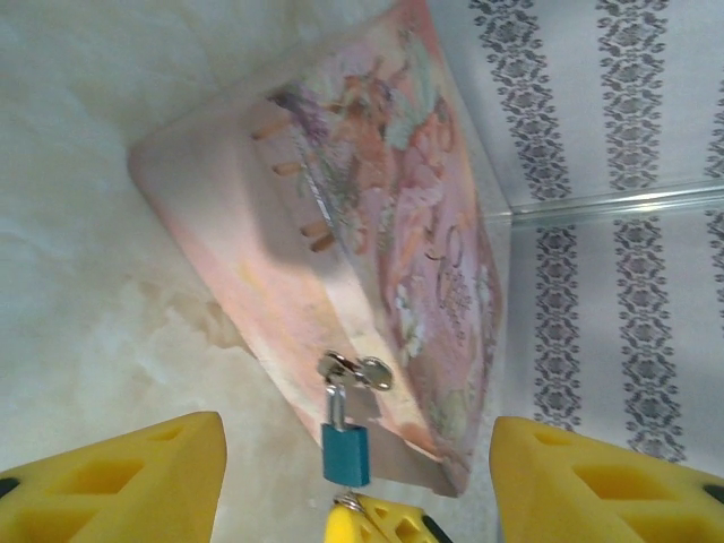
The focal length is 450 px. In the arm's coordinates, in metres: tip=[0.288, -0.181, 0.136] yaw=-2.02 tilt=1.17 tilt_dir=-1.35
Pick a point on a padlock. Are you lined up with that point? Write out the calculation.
Padlock: at (345, 446)
Going straight down, the gripper lands at: (45, 400)
Error right in the picture ≈ 0.092 m
Error up in the picture ≈ -0.025 m
Picture right, in the arm's axes = (cos(yaw), sin(yaw)) = (cos(-2.02), sin(-2.02)) = (-0.434, -0.901)
Picture up, in the arm's axes = (-sin(yaw), cos(yaw)) = (0.901, -0.434)
Move = error right × picture right + error up × picture up = 0.092 × (-0.434, -0.901) + (-0.025) × (0.901, -0.434) = (-0.062, -0.072) m
Target = tip + move = (0.288, -0.181) + (-0.062, -0.072) = (0.226, -0.253) m
Distance to move = √((-0.062)² + (-0.072)²) = 0.095 m
Lined up (within 0.02 m)? 0.095 ≥ 0.02, so no
